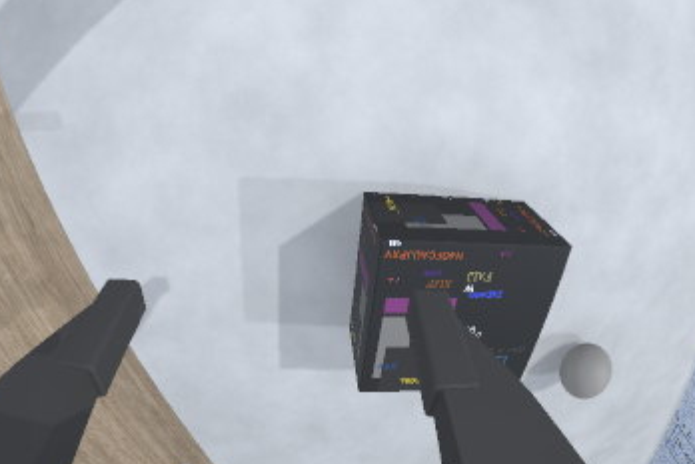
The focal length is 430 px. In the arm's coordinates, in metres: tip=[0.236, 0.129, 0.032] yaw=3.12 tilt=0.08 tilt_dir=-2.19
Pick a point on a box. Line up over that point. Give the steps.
Box: pixel (460, 257)
Where the gripper would land: (288, 148)
Error right in the picture: about 0.077 m
Error up in the picture: about -0.030 m
Picture right, in the arm's axes = (cos(yaw), sin(yaw)) = (cos(3.12), sin(3.12)) = (-1.000, 0.022)
Picture up, in the arm's axes = (-sin(yaw), cos(yaw)) = (-0.022, -1.000)
Move = error right * picture right + error up * picture up = 0.077 * (-1.000, 0.022) + (-0.030) * (-0.022, -1.000) = (-0.076, 0.032) m
Goal = tip + move = (0.236, 0.129) + (-0.076, 0.032) = (0.160, 0.161) m
Length of the move = sqrt((-0.076)^2 + 0.032^2) = 0.082 m
Lined up to begin with (within 0.02 m)? 0.082 >= 0.02, so no
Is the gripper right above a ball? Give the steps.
Ball: pixel (586, 371)
Where the gripper would land: (288, 148)
Error right in the picture: about 0.210 m
Error up in the picture: about -0.136 m
Picture right, in the arm's axes = (cos(yaw), sin(yaw)) = (cos(3.12), sin(3.12)) = (-1.000, 0.022)
Picture up, in the arm's axes = (-sin(yaw), cos(yaw)) = (-0.022, -1.000)
Move = error right * picture right + error up * picture up = 0.210 * (-1.000, 0.022) + (-0.136) * (-0.022, -1.000) = (-0.207, 0.141) m
Goal = tip + move = (0.236, 0.129) + (-0.207, 0.141) = (0.029, 0.270) m
Length of the move = sqrt((-0.207)^2 + 0.141^2) = 0.250 m
Lined up (within 0.02 m)? 0.250 >= 0.02, so no
